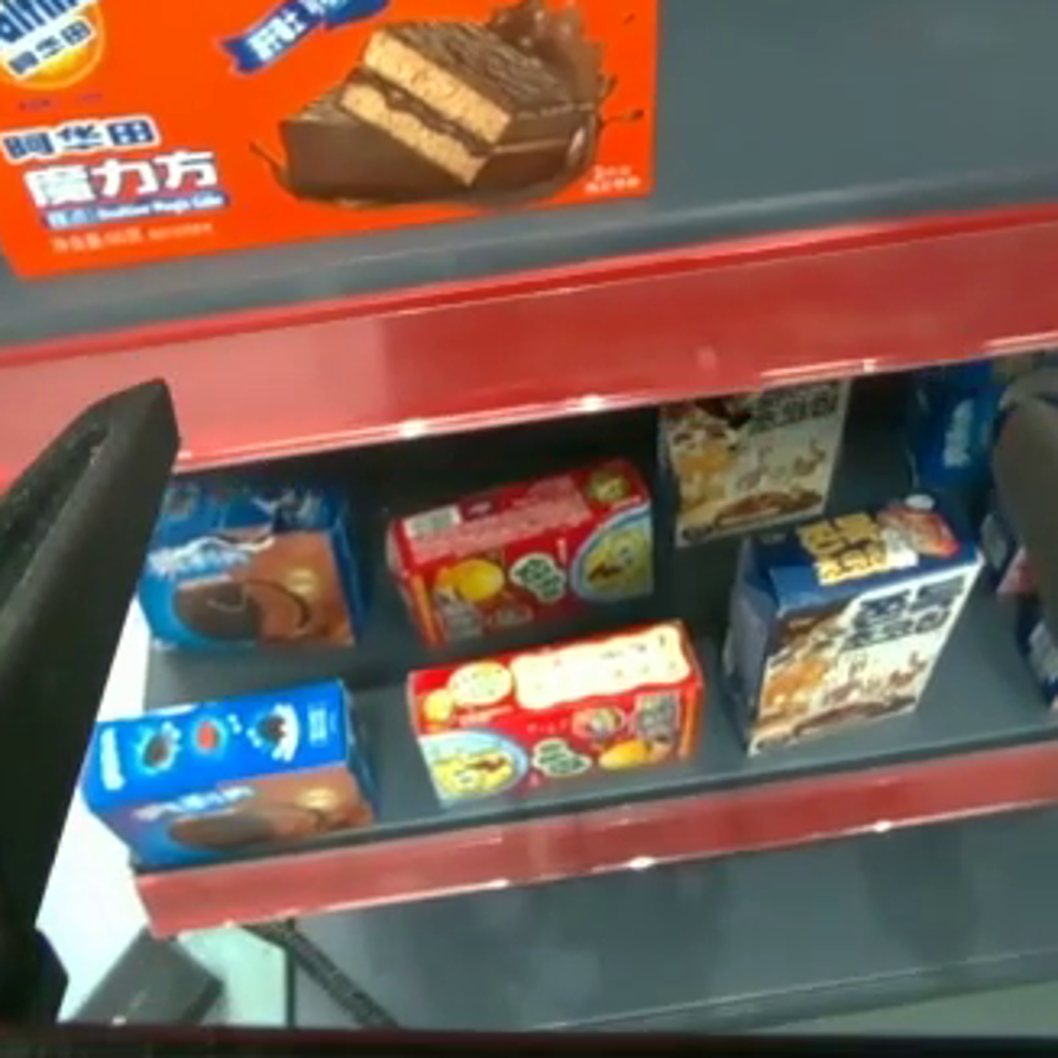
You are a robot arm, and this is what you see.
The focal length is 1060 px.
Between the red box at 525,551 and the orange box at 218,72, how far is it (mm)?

366 millimetres

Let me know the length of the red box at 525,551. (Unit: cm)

13.6 centimetres

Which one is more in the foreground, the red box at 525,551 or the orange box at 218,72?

the orange box

